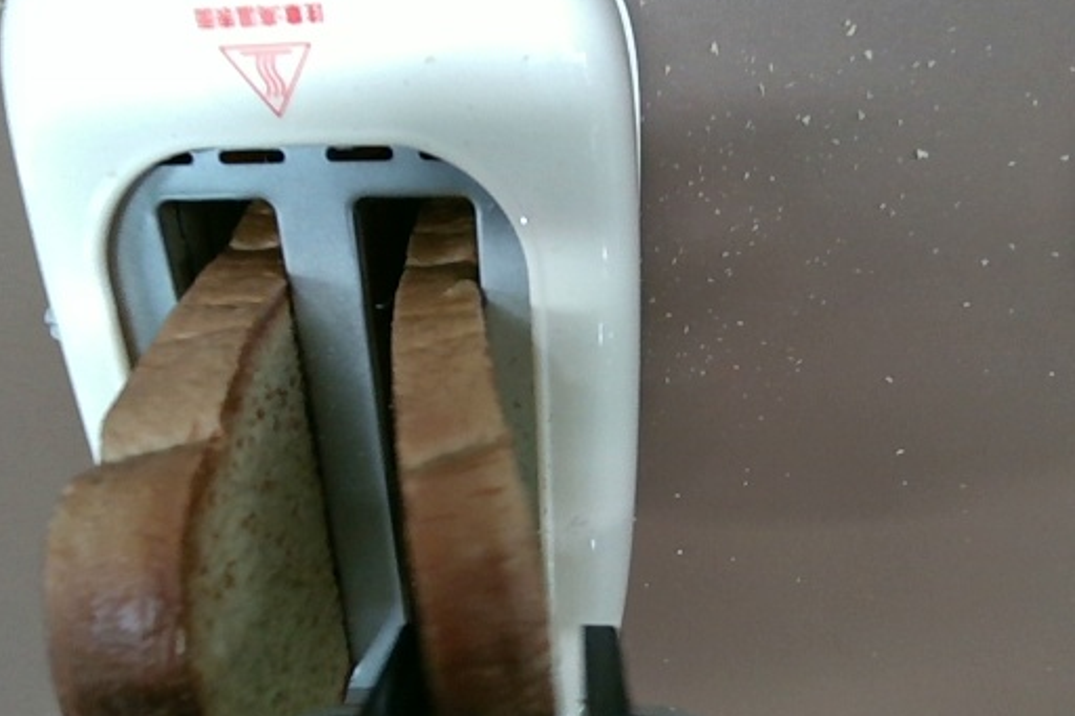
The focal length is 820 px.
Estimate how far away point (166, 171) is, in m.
0.163
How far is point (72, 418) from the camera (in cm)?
37.4
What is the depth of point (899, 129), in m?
0.302
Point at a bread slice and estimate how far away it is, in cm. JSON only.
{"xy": [473, 538], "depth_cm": 11.9}
